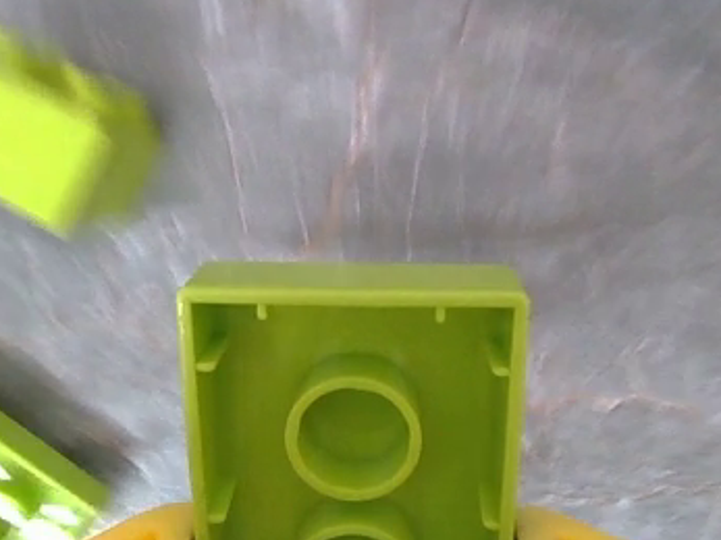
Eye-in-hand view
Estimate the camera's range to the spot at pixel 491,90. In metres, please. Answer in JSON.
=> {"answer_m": 0.156}
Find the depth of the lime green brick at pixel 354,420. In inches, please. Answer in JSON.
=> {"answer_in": 3.4}
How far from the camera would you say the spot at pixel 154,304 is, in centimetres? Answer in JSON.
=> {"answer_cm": 16.5}
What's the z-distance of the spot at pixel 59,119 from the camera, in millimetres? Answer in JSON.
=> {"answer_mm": 130}
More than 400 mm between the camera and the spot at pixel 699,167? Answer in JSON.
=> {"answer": false}
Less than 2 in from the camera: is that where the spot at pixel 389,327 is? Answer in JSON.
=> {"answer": false}
